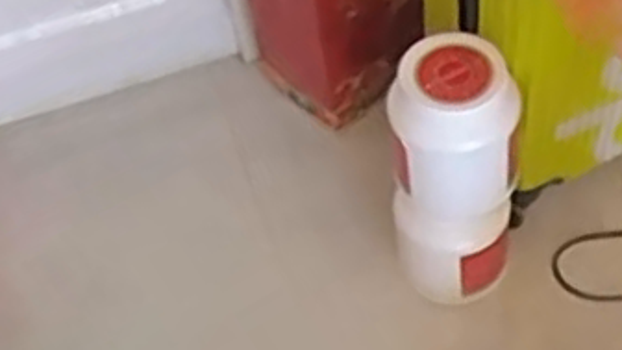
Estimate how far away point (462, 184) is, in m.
1.131
